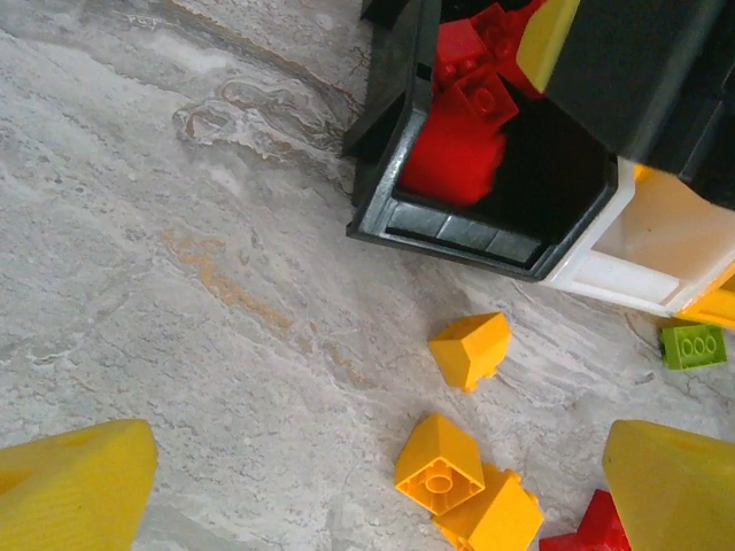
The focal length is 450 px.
Question: What depth would a depth sensor at the camera report for point column 161, row 526?
Answer: 7.1 inches

Question: Point column 161, row 526 is how far from the white bin located at column 644, row 246?
Answer: 13.4 inches

Question: Give the 3D distance separating point column 343, row 332 and point column 666, row 20.
Answer: 6.9 inches

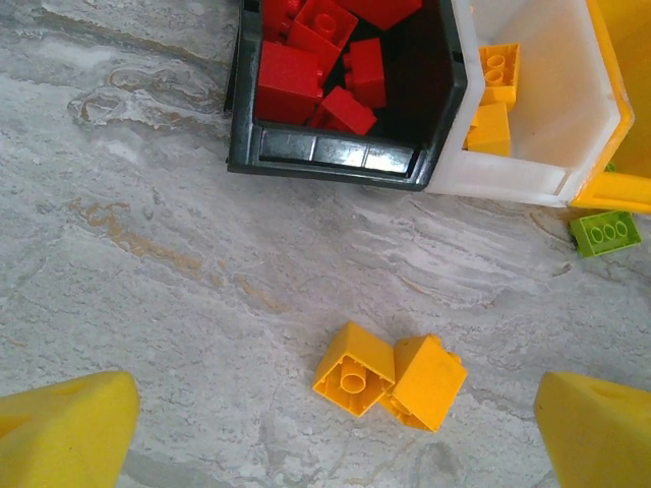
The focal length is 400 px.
Question: What depth would a depth sensor at the camera report for the white bin located at column 509, row 178?
Answer: 10.3 inches

Question: Point column 456, row 223 is how far from point column 170, row 50?
Answer: 8.7 inches

Question: Give the 3D distance separating point column 446, row 403 and the white bin located at column 509, row 178.
Answer: 5.9 inches

